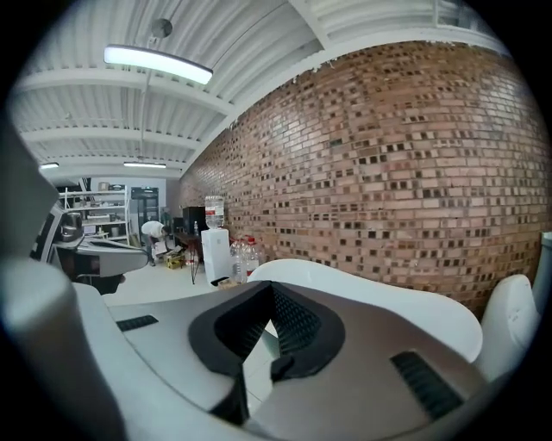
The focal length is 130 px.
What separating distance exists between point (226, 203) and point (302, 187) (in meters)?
1.26

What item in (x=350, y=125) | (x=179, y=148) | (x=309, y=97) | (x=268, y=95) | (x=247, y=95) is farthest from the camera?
(x=179, y=148)

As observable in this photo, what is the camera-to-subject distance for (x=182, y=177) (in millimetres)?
3925

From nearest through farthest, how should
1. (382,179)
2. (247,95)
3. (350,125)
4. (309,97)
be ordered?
(382,179) → (350,125) → (309,97) → (247,95)

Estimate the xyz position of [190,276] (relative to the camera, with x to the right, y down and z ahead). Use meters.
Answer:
(-1.499, 1.105, 2.015)

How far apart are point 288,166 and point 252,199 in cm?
58.1

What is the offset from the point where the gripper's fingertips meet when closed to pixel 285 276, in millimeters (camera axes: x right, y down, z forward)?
(98, 378, 754)

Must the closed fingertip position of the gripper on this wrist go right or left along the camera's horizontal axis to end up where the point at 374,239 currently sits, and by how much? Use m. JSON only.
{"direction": "right", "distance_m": 0.683}

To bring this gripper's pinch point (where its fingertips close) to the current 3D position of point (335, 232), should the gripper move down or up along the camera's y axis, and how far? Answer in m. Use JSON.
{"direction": "down", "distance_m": 0.072}

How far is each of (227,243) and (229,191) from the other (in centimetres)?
73.6

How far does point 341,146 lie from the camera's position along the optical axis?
83.3 centimetres

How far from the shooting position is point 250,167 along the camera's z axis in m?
1.49

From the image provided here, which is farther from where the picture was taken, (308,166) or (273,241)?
(273,241)

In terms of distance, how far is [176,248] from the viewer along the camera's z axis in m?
2.88

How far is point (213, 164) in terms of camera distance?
7.098 feet

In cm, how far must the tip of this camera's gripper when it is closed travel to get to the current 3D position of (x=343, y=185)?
94.2

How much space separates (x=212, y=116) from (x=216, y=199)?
1760mm

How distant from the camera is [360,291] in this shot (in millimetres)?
715

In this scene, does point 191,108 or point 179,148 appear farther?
point 179,148

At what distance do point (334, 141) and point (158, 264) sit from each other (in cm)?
385.6

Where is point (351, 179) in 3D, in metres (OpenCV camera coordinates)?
(0.547, -0.249, 0.812)

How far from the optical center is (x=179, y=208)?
4278 mm

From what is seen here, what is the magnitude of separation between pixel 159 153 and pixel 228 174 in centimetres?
318.2

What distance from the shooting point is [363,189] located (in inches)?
30.13

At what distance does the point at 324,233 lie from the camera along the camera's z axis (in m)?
0.97

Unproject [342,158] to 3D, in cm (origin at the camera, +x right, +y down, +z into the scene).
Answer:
(50.6, -40.9, 83.6)
